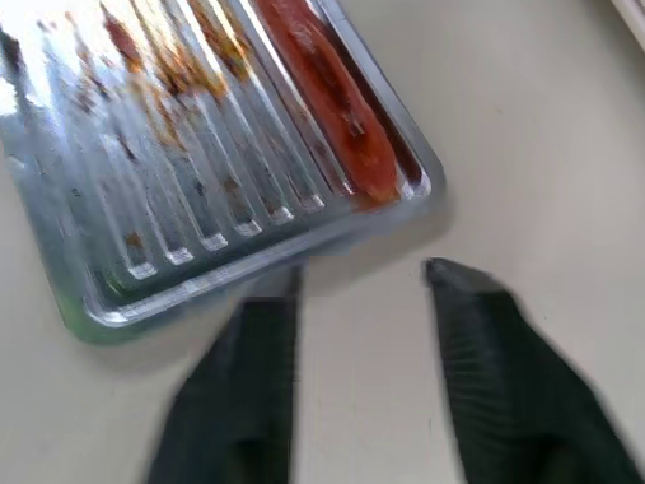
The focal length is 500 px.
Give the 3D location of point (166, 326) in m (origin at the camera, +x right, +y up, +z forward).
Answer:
(-0.052, -0.028, 0.168)

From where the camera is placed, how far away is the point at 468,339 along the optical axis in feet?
0.238

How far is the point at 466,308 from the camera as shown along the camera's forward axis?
0.248 ft

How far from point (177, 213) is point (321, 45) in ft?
0.304

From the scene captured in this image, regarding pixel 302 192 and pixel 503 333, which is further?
pixel 302 192

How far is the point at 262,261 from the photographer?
0.577 feet

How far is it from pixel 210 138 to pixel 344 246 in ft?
0.216

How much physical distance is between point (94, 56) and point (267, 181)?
0.270ft

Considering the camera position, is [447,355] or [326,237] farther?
[326,237]

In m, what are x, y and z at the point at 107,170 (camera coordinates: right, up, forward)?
(-0.076, 0.025, 0.179)

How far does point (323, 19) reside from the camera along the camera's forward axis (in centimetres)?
21.4

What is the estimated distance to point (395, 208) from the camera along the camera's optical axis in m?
0.191

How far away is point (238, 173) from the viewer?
0.622 feet

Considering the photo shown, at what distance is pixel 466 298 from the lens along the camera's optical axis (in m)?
0.077

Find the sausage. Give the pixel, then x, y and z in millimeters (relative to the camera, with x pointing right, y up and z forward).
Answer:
(331,89), at (4, 61, 201)

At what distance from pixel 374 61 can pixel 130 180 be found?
0.110 m

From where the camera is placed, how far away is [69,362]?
0.161 meters

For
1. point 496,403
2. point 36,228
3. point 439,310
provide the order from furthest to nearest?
point 36,228, point 439,310, point 496,403
